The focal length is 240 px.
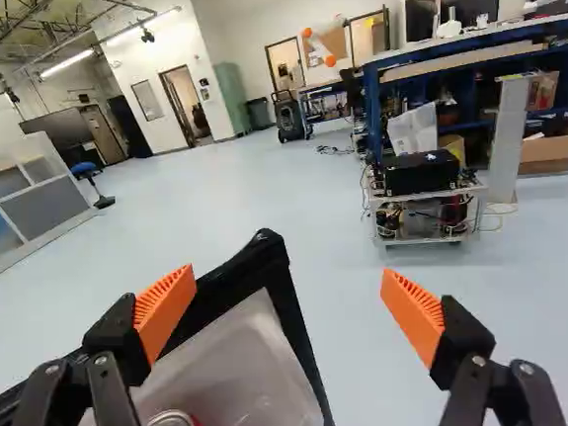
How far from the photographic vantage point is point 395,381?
758mm

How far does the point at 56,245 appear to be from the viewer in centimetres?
281.9

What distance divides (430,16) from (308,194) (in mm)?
2166

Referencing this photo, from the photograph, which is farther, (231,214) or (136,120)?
(136,120)

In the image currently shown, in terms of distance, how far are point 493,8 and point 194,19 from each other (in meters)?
6.12

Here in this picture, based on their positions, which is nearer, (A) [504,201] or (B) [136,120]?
(A) [504,201]

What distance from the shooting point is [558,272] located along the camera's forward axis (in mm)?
946

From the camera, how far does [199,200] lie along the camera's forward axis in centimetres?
304.1

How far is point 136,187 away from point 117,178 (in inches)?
79.00

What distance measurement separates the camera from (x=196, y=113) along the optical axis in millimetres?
7112

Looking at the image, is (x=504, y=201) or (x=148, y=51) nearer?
(x=504, y=201)

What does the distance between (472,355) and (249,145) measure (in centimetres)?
590.9

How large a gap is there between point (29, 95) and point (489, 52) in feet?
30.80

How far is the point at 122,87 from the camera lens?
6.91 m

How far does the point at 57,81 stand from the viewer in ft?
21.74

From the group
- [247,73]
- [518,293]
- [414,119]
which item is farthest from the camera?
[247,73]

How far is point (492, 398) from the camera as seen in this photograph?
95 mm

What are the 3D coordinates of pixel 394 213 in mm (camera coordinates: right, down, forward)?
(635, 10, 1324)

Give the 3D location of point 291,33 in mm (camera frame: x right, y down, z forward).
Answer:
(208, -4390, 5865)

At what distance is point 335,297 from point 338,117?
13.643 feet

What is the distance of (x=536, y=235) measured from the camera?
116.8 cm

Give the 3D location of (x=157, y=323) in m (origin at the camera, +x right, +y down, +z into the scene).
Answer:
(-0.069, 0.061, 0.128)

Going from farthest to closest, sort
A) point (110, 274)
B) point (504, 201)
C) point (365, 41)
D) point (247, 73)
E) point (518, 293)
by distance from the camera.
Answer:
point (247, 73) > point (365, 41) > point (110, 274) > point (504, 201) > point (518, 293)
